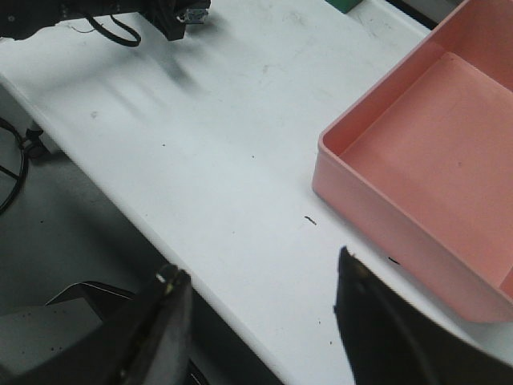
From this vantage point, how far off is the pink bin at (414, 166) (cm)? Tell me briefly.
Close to 47.1 cm.
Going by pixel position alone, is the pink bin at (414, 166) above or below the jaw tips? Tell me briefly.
In the image, the pink bin at (414, 166) is above the jaw tips.
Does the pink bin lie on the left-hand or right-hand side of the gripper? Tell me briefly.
Right.
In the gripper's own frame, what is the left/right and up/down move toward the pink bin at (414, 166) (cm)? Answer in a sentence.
You'd move 18.4 cm to the right and 7.6 cm down.
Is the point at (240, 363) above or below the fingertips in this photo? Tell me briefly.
The point at (240, 363) appears below the fingertips in the photo.
